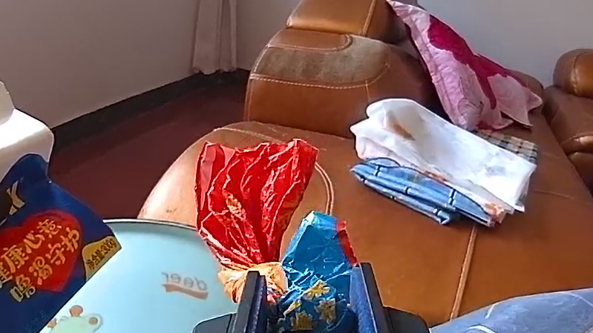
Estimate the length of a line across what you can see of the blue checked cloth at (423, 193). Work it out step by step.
Actual size ≈ 28.6 cm
Edge pixels: (360, 162), (490, 226)
Apparent size = √((490 − 360)² + (226 − 162)²) = 145 px
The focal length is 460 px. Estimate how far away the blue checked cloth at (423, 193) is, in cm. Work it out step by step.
Distance from the camera = focal length × actual size ÷ apparent size = 460 × 28.6 ÷ 145 = 90.7 cm
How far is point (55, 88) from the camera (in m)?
1.651
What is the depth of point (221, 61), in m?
2.661
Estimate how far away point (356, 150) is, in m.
1.041
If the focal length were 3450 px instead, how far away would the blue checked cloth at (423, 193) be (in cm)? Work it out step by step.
Distance from the camera = focal length × actual size ÷ apparent size = 3450 × 28.6 ÷ 145 = 680.5 cm
